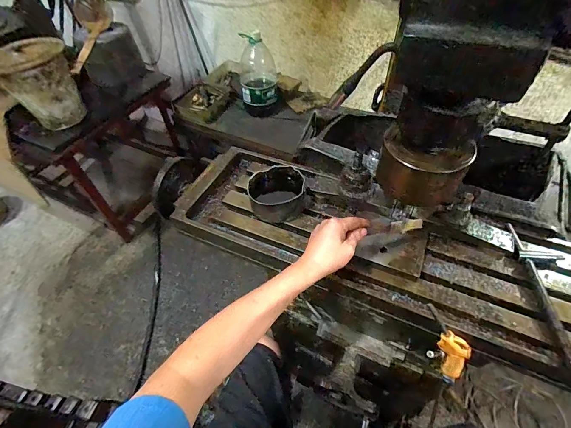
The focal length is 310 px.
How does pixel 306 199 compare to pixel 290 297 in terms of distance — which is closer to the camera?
pixel 290 297

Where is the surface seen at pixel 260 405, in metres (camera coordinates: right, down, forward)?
(-0.047, 0.361, 0.584)

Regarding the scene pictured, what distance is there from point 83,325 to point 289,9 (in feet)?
5.84

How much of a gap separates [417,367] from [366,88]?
141.5 centimetres

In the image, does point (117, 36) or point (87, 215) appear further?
point (87, 215)

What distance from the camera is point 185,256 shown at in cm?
157.0

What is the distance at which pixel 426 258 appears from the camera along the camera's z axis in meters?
0.54

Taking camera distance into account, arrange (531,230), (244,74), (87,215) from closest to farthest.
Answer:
(531,230) → (244,74) → (87,215)

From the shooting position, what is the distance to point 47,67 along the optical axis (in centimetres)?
103.1

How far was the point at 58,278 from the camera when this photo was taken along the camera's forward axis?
5.092 ft

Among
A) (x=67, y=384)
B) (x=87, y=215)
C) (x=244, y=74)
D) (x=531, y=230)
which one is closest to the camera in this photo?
(x=531, y=230)

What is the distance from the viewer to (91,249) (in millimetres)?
1648

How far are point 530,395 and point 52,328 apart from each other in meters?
1.94

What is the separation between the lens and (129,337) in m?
1.36

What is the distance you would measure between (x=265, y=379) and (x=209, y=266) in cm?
99.9

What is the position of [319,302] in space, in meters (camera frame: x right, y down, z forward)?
(0.067, 0.176, 0.617)

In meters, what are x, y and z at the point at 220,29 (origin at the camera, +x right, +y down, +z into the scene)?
(-0.401, -1.136, 1.900)

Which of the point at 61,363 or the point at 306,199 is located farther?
the point at 61,363

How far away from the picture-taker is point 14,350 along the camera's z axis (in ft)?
4.36

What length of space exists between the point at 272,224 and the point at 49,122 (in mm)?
1098

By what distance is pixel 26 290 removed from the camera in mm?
1505

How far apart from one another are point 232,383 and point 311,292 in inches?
8.99

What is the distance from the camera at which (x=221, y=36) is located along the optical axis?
6.288 ft
